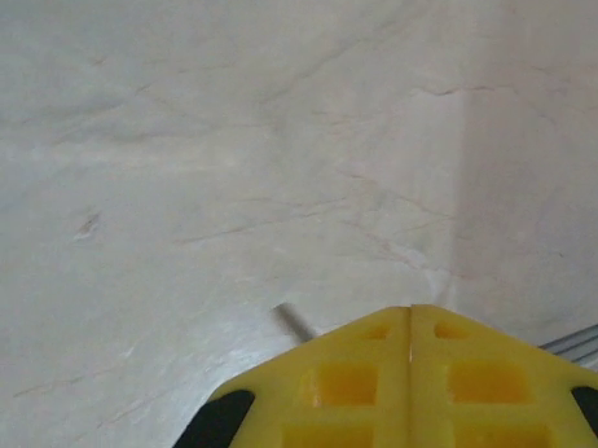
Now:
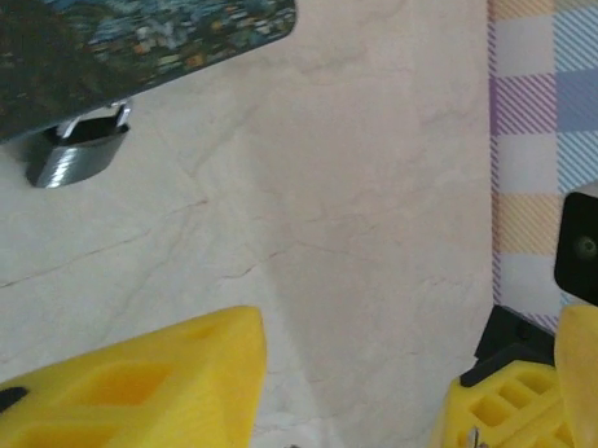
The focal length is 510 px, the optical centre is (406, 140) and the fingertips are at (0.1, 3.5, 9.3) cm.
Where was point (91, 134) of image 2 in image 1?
out of view
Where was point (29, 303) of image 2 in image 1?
[220, 17]
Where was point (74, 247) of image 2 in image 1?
out of view
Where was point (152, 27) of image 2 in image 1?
out of view
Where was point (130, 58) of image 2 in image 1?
out of view
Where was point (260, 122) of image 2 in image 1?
out of view
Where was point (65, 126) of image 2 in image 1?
out of view
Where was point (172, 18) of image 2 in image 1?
out of view
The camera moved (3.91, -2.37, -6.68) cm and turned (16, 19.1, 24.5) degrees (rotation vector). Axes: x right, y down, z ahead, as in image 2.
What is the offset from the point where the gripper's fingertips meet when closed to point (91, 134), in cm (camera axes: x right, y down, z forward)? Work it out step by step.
In image 1: out of view, so can't triangulate
Depth by eye ≈ 19.8 cm
Right of the camera ≈ -12.4 cm
Down from the camera ≈ -0.2 cm
Offset = (right, down, depth) - fingertips = (-12.4, -0.2, 19.8) - (0.1, 3.5, 9.3) = (-12.5, -3.7, 10.5) cm
Would closing now pinch that exact spot? no
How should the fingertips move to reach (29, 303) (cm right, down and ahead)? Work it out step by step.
In image 1: (220, 17)
Lens distortion: too large to triangulate
Depth by eye ≈ 20.2 cm
Right of the camera ≈ -15.2 cm
Down from the camera ≈ 6.6 cm
Offset = (right, down, depth) - fingertips = (-15.2, 6.6, 20.2) - (0.1, 3.5, 9.3) = (-15.3, 3.1, 10.9) cm
Would closing now pinch that exact spot? no
